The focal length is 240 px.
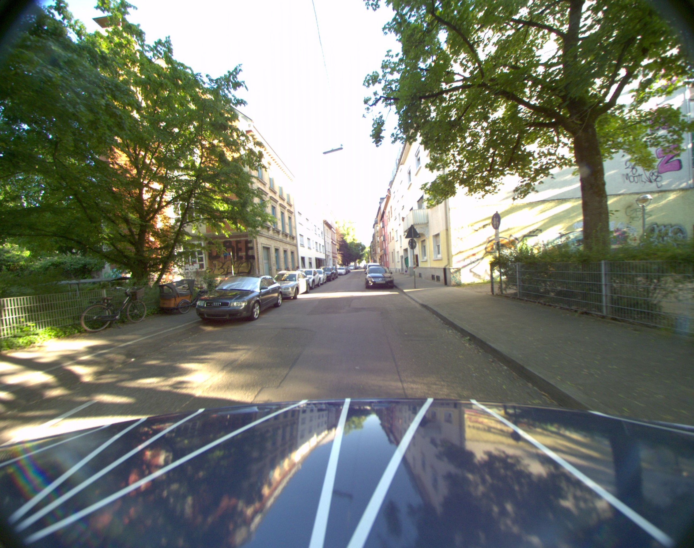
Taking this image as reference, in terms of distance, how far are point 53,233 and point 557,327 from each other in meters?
16.1

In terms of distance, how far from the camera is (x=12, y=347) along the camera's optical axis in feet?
17.2

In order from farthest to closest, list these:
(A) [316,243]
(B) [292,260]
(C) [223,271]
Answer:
(A) [316,243] → (B) [292,260] → (C) [223,271]

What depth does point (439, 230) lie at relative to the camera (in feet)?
46.3

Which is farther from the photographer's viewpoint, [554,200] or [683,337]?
[554,200]

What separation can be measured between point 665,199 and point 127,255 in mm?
24198

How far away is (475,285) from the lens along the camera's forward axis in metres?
12.3

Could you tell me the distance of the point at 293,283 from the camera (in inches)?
512

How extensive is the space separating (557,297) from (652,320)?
5.53 feet

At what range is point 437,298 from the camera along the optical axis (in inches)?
419

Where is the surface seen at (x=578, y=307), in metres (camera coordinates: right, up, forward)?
(5.81, -0.78, 6.14)

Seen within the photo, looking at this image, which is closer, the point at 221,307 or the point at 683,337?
the point at 683,337

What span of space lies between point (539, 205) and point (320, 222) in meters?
35.6

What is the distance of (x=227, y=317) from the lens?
7.01 meters

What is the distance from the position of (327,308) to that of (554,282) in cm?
703

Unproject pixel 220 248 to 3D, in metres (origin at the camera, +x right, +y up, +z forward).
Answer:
(-7.82, 1.74, 14.94)

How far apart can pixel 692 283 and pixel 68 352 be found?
37.3 ft

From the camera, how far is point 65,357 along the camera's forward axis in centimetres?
519

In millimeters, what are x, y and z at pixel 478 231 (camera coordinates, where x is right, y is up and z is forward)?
(6516, 2232, 12165)

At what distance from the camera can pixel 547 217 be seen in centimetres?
1188

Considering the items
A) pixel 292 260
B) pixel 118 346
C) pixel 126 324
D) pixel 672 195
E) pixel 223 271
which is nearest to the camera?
pixel 118 346

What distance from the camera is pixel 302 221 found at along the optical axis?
3094cm

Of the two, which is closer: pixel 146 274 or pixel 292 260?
pixel 146 274
